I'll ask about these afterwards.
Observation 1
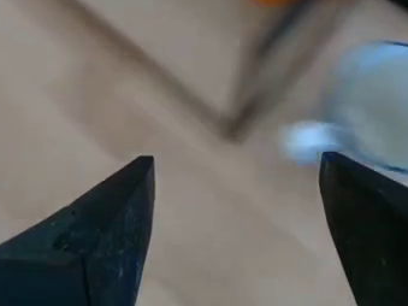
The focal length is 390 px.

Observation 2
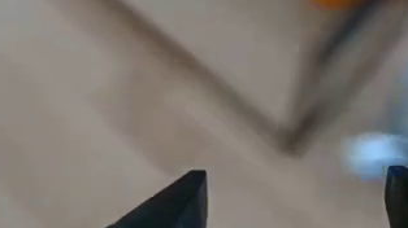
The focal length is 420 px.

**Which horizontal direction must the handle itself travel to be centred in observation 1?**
left

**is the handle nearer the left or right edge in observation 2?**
right

